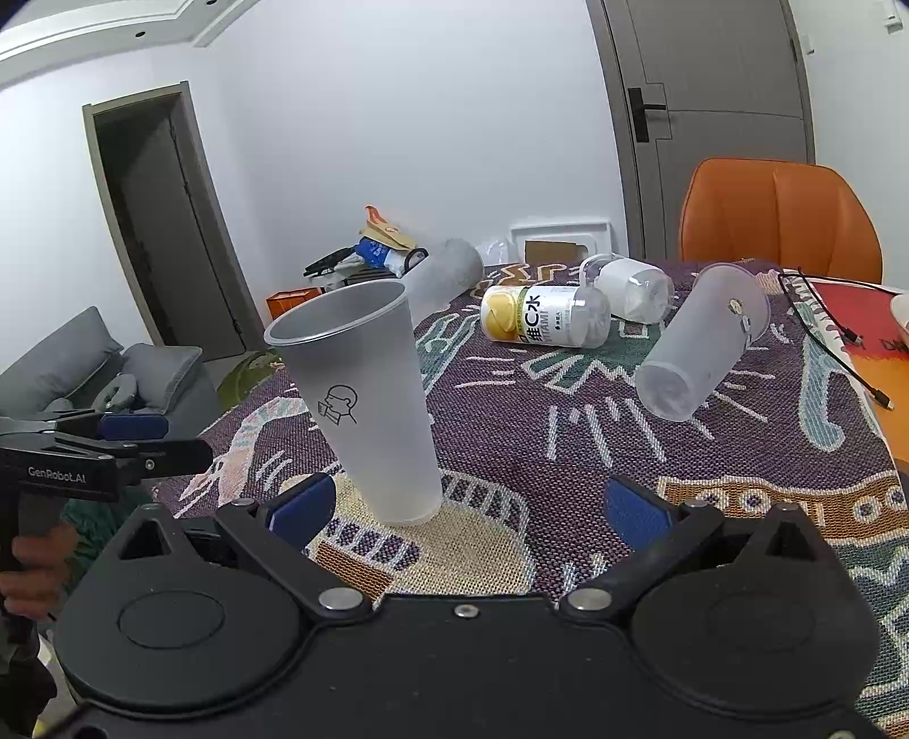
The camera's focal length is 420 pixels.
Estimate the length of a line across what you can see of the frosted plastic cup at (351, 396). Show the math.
Actual size ≈ 14.9 cm
Edges: (330, 291), (375, 516)
Size in the image = √((375 - 330)² + (516 - 291)²) = 229 px
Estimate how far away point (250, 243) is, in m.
2.486
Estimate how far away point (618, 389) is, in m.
0.345
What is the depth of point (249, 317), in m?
2.658
